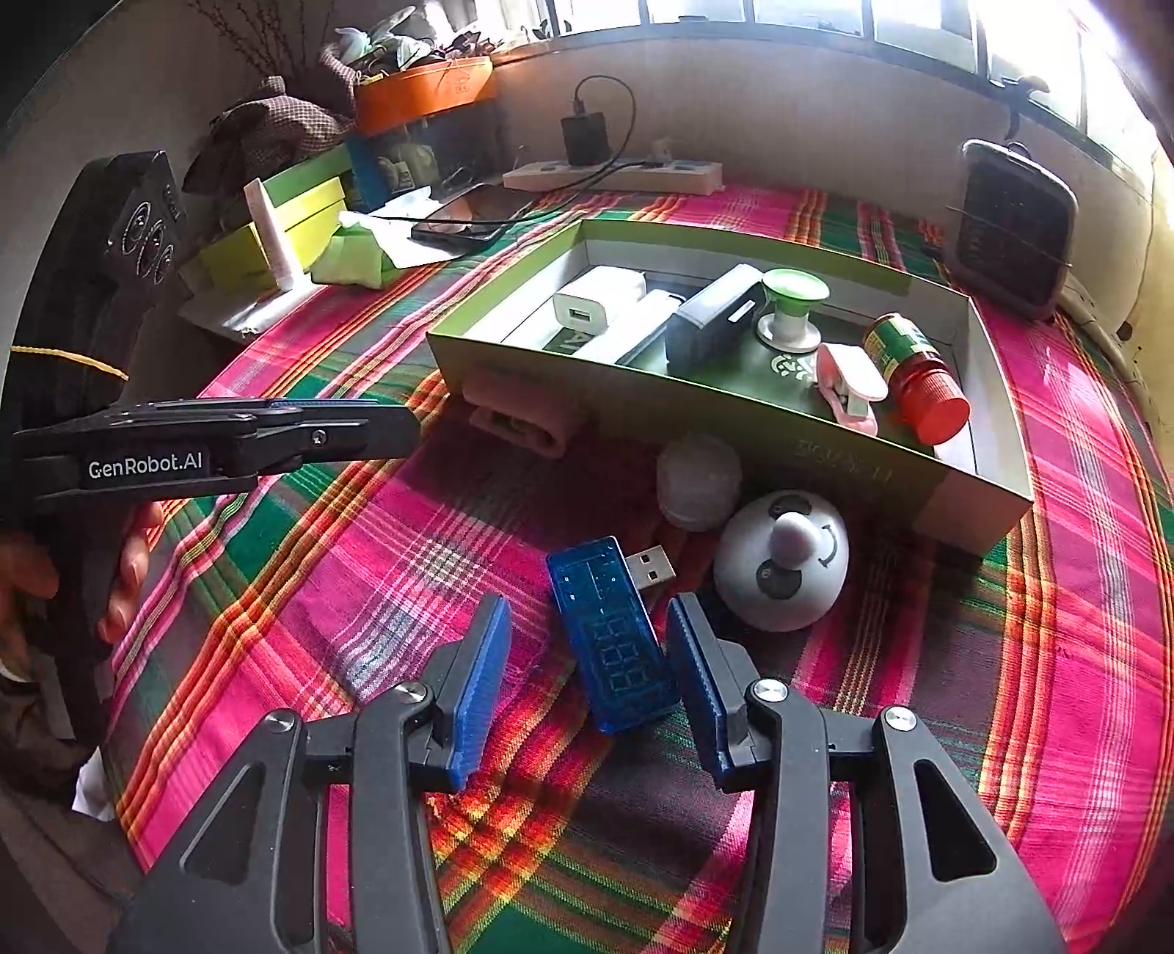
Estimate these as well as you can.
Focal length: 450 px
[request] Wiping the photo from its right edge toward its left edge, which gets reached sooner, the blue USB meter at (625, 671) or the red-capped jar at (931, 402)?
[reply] The red-capped jar
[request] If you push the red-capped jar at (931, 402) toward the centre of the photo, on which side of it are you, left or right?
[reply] Right
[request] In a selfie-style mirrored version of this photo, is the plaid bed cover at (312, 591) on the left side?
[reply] No
